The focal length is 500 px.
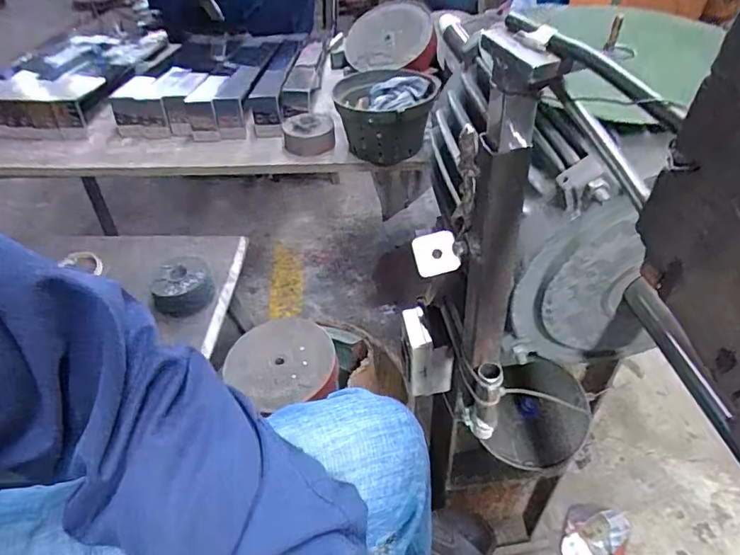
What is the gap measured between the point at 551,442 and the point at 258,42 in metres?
1.279

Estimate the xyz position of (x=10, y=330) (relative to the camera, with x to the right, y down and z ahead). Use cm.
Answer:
(-17.3, 2.5, 24.1)

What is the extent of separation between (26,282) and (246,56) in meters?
1.340

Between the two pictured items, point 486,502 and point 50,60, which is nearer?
point 486,502

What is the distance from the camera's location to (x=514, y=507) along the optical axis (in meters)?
1.036

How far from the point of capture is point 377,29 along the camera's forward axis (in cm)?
113.3

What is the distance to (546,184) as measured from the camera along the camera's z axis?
34.3 centimetres

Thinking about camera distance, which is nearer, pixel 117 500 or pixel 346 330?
pixel 117 500

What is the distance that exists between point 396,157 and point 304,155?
181mm

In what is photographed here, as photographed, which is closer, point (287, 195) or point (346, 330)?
point (346, 330)

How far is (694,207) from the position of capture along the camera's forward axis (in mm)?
163

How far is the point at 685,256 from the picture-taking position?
0.557ft

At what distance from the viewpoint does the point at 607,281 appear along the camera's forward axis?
1.156 ft

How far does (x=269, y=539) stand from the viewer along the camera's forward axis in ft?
0.879

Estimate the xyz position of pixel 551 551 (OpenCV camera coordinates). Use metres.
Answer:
(0.366, 0.552, 1.006)

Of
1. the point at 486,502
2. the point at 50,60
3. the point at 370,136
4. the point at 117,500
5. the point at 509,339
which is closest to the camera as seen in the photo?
the point at 117,500

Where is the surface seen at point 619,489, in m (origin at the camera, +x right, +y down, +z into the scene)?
(0.552, 0.469, 1.105)

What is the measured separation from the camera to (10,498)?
0.372m

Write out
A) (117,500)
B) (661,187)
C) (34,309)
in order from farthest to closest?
(117,500) → (34,309) → (661,187)

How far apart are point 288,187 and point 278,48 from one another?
2.290ft

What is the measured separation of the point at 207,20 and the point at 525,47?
167.5 cm

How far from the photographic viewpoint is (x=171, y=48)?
1.418 metres

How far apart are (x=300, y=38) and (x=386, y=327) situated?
840mm
